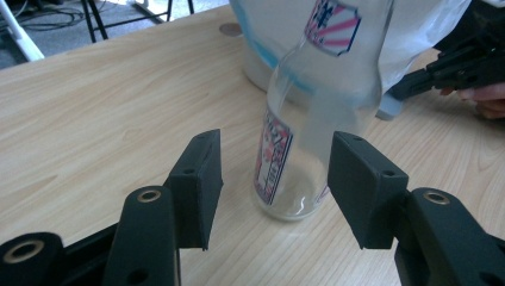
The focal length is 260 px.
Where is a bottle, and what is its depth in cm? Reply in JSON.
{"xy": [298, 148], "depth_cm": 15.1}
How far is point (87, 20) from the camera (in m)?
1.209
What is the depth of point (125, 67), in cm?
33.8
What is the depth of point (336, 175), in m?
0.100
